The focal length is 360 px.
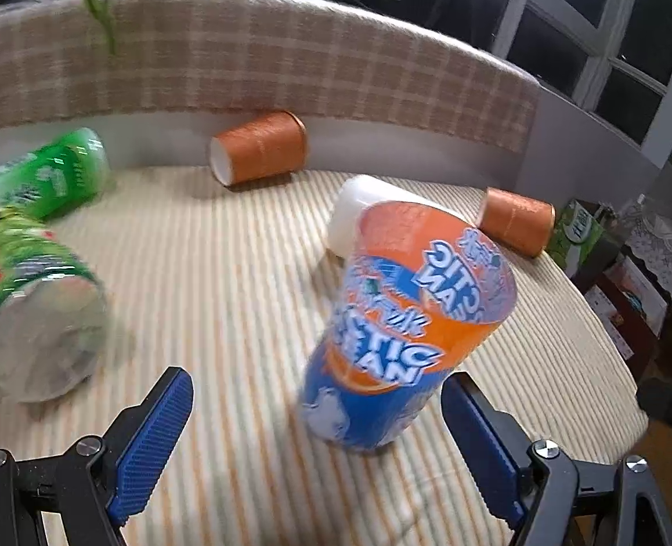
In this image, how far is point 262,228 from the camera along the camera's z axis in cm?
30.7

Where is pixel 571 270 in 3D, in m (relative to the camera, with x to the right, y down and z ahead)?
(0.546, -0.008, 0.699)

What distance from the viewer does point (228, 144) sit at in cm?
30.5

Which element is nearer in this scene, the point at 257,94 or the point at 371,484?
the point at 371,484

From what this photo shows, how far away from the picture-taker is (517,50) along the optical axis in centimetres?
118.2

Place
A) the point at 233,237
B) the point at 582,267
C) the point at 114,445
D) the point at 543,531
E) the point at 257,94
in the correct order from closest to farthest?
the point at 543,531 < the point at 114,445 < the point at 233,237 < the point at 257,94 < the point at 582,267

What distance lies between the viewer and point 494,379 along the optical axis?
25.0 centimetres

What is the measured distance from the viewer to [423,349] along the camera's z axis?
119 millimetres

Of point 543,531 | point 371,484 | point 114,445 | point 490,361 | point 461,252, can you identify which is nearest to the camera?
point 543,531

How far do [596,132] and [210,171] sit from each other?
0.725m

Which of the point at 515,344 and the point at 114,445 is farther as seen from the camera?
the point at 515,344

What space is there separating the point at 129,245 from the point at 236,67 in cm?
20.6

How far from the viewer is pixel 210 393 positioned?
0.614ft

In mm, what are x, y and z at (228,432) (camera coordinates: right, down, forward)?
(-57, 87, 174)

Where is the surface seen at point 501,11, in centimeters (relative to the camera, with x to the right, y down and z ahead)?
(69.3, -106.1, 105.2)

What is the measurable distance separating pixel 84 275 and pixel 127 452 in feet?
0.365

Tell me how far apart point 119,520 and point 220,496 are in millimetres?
113

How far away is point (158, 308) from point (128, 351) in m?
0.038

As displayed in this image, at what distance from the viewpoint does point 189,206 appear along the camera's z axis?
11.92 inches

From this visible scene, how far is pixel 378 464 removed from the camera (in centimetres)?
18.3

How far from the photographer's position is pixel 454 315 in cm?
11.2

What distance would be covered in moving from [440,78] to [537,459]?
441mm

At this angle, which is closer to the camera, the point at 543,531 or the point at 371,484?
the point at 543,531
